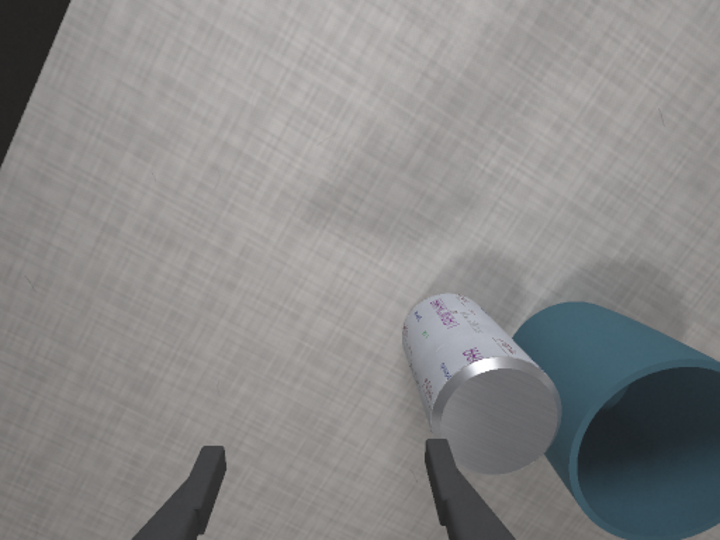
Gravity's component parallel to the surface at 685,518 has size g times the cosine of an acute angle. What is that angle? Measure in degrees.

0 degrees

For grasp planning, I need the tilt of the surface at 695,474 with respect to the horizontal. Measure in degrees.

90 degrees

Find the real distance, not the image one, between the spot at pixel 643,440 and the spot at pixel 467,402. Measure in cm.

18cm

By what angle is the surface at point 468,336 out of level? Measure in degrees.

90 degrees

